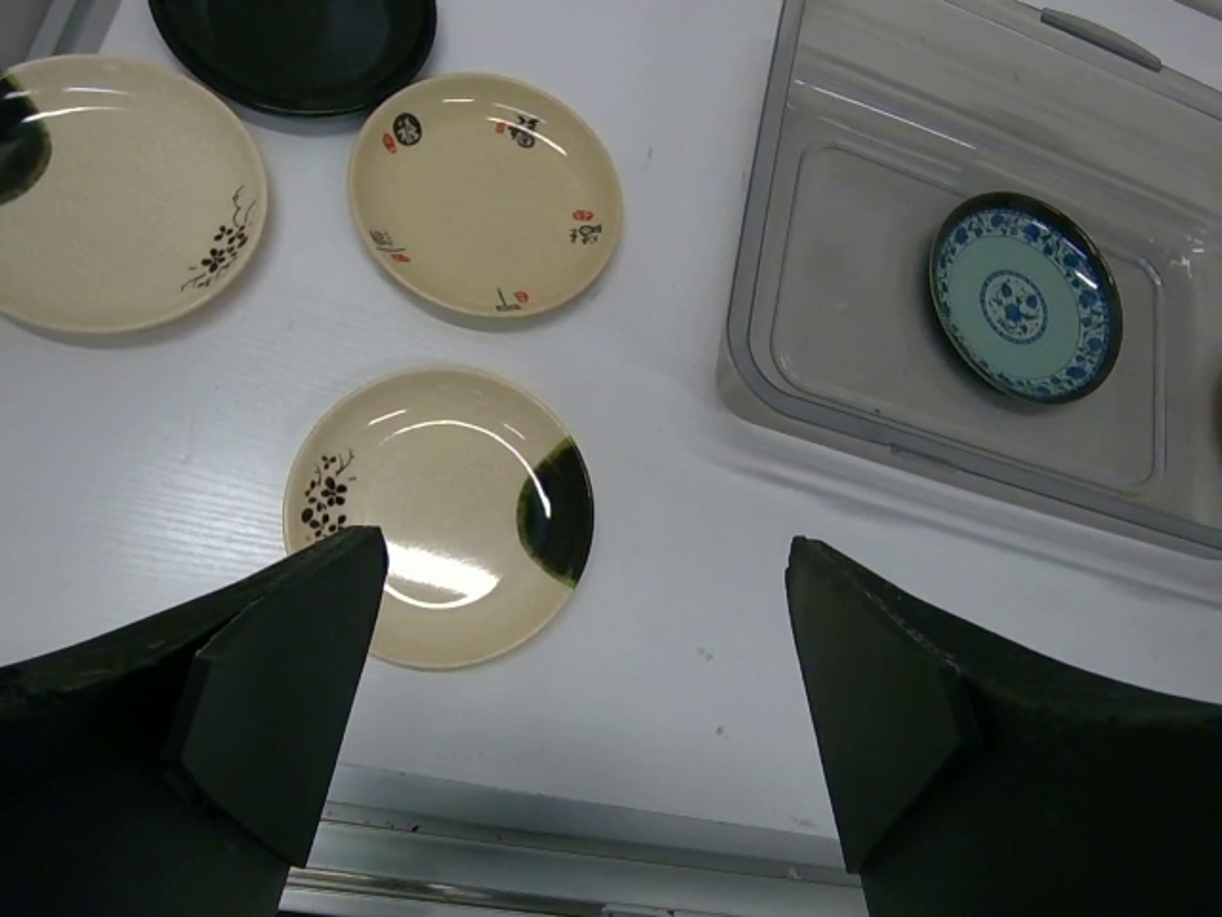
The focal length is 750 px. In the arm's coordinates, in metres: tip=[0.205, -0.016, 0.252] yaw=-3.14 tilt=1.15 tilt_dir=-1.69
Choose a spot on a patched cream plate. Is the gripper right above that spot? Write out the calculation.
Patched cream plate: pixel (430, 511)
Where the gripper would land: (474, 616)
Gap right in the image ≈ -0.025 m
Gap up in the image ≈ 0.053 m
Image right, in the arm's axes = (cos(yaw), sin(yaw)) = (cos(-3.14), sin(-3.14)) = (-1.000, -0.002)
Image up, in the arm's axes = (-sin(yaw), cos(yaw)) = (0.002, -1.000)
Move = gap right × image right + gap up × image up = -0.025 × (-1.000, -0.002) + 0.053 × (0.002, -1.000) = (0.025, -0.053) m
Target = tip + move = (0.205, -0.016) + (0.025, -0.053) = (0.230, -0.069) m
Length of the move = √(0.025² + (-0.053)²) = 0.059 m
Lined up (within 0.02 m)? 0.059 ≥ 0.02, so no
